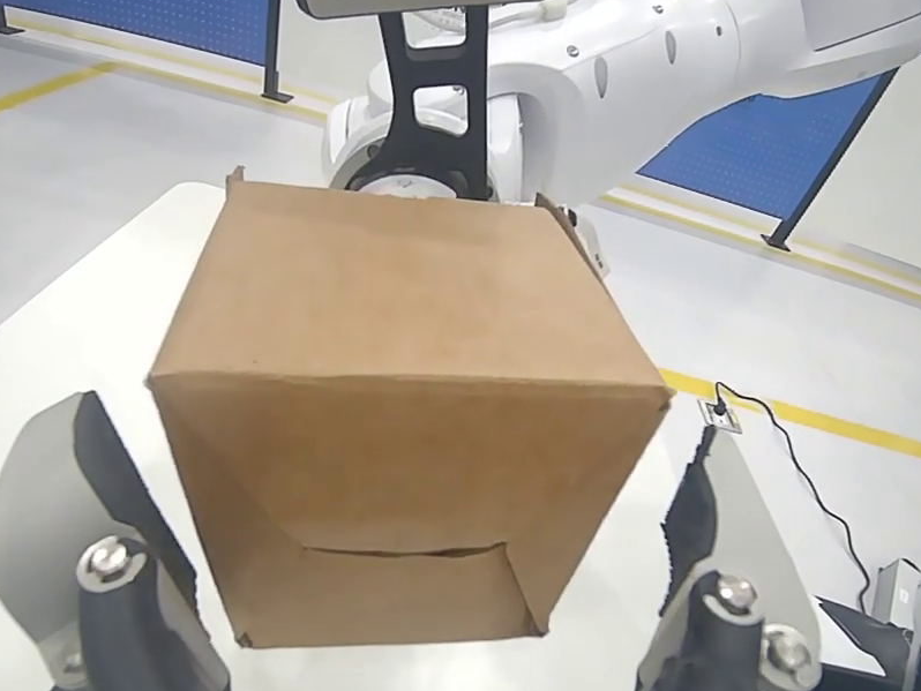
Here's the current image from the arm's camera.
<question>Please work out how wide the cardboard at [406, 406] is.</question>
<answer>That'd be about 8.2 centimetres.</answer>
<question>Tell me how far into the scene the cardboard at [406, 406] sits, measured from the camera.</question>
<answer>I'd estimate 8.9 centimetres.</answer>
